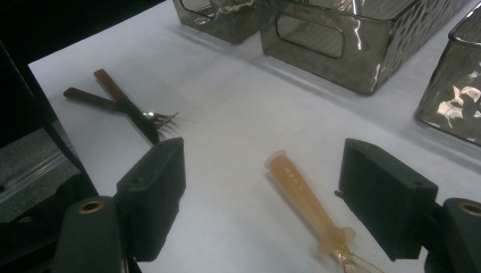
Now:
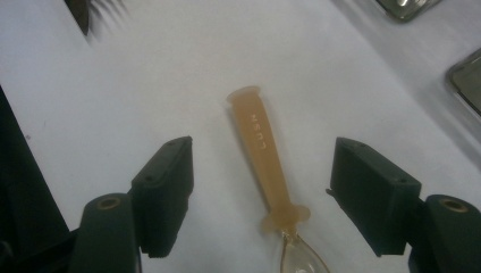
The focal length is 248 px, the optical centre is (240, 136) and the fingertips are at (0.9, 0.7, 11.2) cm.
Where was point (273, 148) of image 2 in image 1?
[308, 189]
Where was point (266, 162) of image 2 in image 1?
[306, 199]
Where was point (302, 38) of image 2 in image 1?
[304, 118]
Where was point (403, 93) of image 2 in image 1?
[390, 135]
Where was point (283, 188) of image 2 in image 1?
[325, 215]
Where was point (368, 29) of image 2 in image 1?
[347, 104]
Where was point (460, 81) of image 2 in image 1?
[426, 119]
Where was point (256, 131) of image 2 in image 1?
[292, 178]
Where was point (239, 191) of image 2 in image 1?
[291, 231]
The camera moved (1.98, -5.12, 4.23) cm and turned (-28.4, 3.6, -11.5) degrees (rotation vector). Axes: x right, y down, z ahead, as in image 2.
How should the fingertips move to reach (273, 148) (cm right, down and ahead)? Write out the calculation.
Same point in image 1: (308, 189)
Lens distortion: small
Without the rotation = (308, 189) rotated by (28.4, -3.6, 11.5) degrees = (292, 75)
Disparity in y = 75 - 148 = -73 px
Pixels from centre = 75 - 136 = -61 px
Depth = (focal length * move down - pixels from centre * move ahead) / disparity = (248 * (-5.12) - (-61) * 4.23) / (-73) = (-1269.76 - (-258.03)) / (-73) = -1011.73 / (-73) = 13.9 cm
Right of the camera = (x - centre x) * depth / focal length = (273 - 240) * 13.9 / 248 = 1.8 cm
Down from the camera = (y - centre y) * depth / focal length = (148 - 136) * 13.9 / 248 = 0.7 cm
Offset = (right, down, depth) - fingertips = (1.8, 0.7, 13.9) - (0.9, 0.7, 11.2) = (0.9, 0.0, 2.7) cm
Would closing now pinch that exact spot? no
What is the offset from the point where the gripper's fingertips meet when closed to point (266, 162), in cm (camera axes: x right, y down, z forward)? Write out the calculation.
Same point in image 1: (306, 199)
Lens distortion: small
Without the rotation = (306, 199) rotated by (28.4, -3.6, 11.5) degrees = (288, 85)
Disparity in y = 85 - 162 = -77 px
Pixels from centre = 85 - 136 = -51 px
Depth = (focal length * move down - pixels from centre * move ahead) / disparity = (248 * (-5.12) - (-51) * 4.23) / (-77) = (-1269.76 - (-215.73)) / (-77) = -1054.03 / (-77) = 13.7 cm
Right of the camera = (x - centre x) * depth / focal length = (266 - 240) * 13.7 / 248 = 1.4 cm
Down from the camera = (y - centre y) * depth / focal length = (162 - 136) * 13.7 / 248 = 1.4 cm
Offset = (right, down, depth) - fingertips = (1.4, 1.4, 13.7) - (0.9, 0.7, 11.2) = (0.5, 0.7, 2.5) cm
Would closing now pinch that exact spot? no
